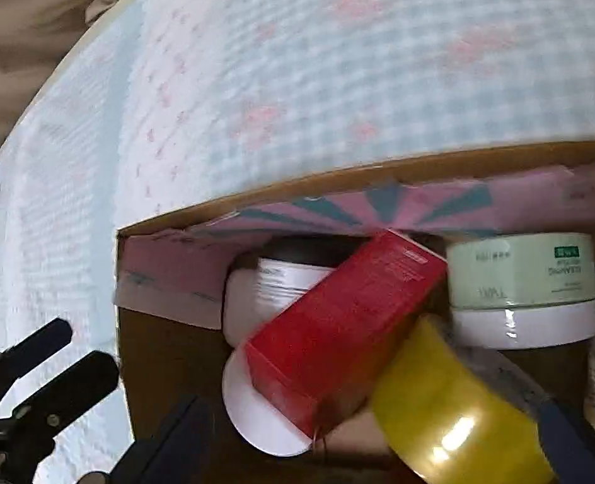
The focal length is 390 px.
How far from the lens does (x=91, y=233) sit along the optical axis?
458 millimetres

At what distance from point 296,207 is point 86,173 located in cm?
44.4

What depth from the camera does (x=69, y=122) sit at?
1.861 ft

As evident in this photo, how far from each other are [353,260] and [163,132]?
28.7 centimetres

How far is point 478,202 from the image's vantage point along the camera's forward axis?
5.34 inches

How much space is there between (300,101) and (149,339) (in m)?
0.196

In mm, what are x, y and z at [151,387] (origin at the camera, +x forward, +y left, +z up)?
(229, 99, -90)

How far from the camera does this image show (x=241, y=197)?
0.169m

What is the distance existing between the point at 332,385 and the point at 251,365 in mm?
37

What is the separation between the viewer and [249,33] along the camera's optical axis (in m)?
0.328

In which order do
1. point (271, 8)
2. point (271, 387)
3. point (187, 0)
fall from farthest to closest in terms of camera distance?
point (187, 0)
point (271, 8)
point (271, 387)

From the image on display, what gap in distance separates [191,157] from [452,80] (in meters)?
0.234

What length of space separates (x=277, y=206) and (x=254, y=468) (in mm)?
185

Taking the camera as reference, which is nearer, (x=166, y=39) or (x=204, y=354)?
(x=204, y=354)

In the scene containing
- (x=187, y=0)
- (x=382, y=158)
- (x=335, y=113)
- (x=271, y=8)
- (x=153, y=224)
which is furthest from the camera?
(x=187, y=0)

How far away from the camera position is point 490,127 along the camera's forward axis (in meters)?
0.196

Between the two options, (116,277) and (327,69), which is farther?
(327,69)

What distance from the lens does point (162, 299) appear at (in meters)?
0.246

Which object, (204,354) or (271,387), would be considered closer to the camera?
(271,387)

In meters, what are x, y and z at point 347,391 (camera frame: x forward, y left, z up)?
(0.154, -0.020, -0.063)

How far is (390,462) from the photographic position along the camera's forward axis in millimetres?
205

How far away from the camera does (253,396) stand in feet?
0.656

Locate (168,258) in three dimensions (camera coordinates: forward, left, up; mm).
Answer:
(251, 87, -9)
